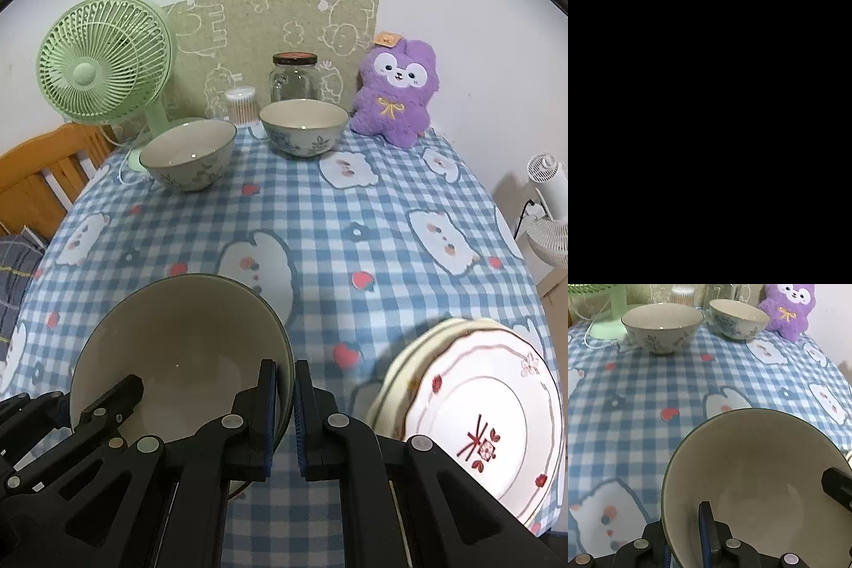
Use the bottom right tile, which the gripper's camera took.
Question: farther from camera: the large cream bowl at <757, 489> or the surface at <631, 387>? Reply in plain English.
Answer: For the large cream bowl at <757, 489> versus the surface at <631, 387>, the deeper object is the surface at <631, 387>.

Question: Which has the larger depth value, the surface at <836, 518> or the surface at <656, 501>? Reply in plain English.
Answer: Out of the surface at <836, 518> and the surface at <656, 501>, the one further from the camera is the surface at <656, 501>.

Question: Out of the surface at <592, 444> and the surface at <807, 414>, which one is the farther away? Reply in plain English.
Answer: Between the surface at <592, 444> and the surface at <807, 414>, the one lying at greater depth is the surface at <807, 414>.

